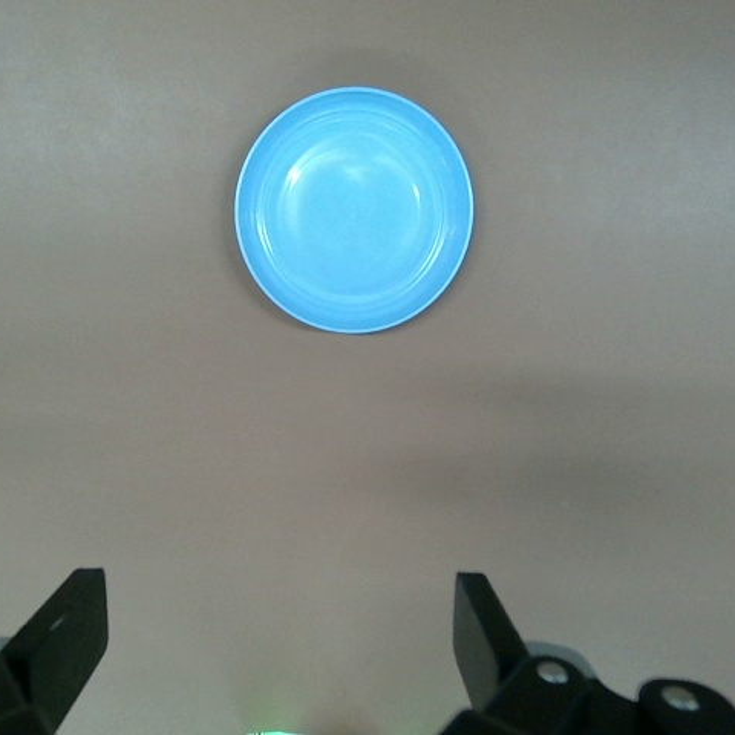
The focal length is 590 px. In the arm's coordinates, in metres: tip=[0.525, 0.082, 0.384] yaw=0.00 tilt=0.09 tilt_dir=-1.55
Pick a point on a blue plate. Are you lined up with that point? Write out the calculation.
Blue plate: pixel (354, 190)
Spot straight below the gripper: (308, 346)
Gap right in the picture ≈ 0.042 m
Gap up in the picture ≈ 0.136 m
Picture right, in the arm's axes = (cos(yaw), sin(yaw)) = (cos(0.00), sin(0.00)) = (1.000, 0.000)
Picture up, in the arm's axes = (-sin(yaw), cos(yaw)) = (0.000, 1.000)
Move = gap right · picture right + gap up · picture up = 0.042 · (1.000, 0.000) + 0.136 · (0.000, 1.000) = (0.042, 0.136) m
Goal = tip + move = (0.525, 0.082) + (0.042, 0.136) = (0.567, 0.218) m
Distance to move = √(0.042² + 0.136²) = 0.142 m
Lined up (within 0.02 m)? 0.142 ≥ 0.02, so no
